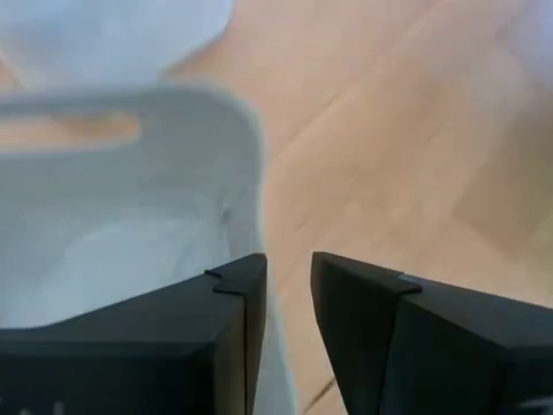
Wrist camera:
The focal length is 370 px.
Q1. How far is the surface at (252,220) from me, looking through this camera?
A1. It's roughly 212 mm from the lens.

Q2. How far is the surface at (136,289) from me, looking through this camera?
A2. It's roughly 187 mm from the lens.

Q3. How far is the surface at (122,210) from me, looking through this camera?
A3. It's roughly 199 mm from the lens.

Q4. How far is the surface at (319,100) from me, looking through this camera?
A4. It's roughly 255 mm from the lens.

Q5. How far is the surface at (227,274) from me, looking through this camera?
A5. It's roughly 81 mm from the lens.

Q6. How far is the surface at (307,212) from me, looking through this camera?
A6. It's roughly 227 mm from the lens.

